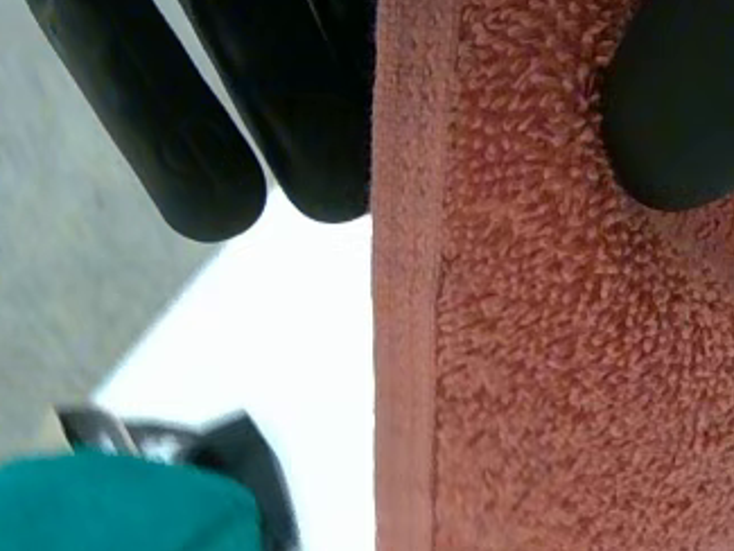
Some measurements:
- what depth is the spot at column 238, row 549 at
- 15.7 inches
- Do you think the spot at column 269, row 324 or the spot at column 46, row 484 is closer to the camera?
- The spot at column 46, row 484
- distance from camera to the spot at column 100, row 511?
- 16.4 inches
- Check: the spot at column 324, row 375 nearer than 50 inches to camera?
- Yes
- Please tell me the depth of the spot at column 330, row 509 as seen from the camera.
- 17.1 inches
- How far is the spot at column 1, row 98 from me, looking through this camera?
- 26.3 inches
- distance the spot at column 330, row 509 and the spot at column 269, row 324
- 7.6 inches
